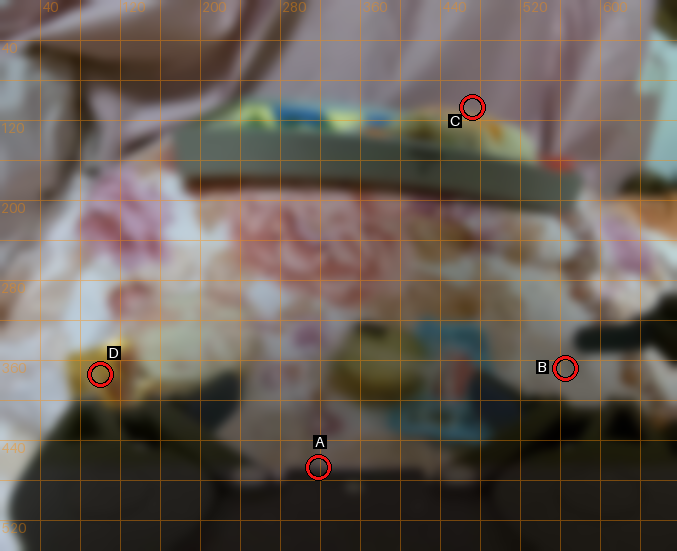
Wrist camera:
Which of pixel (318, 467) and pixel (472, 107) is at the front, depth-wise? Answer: pixel (318, 467)
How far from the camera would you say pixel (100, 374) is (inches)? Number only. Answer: 6.6
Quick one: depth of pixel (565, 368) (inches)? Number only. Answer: 8.6
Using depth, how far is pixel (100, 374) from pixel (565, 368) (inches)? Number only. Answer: 12.4
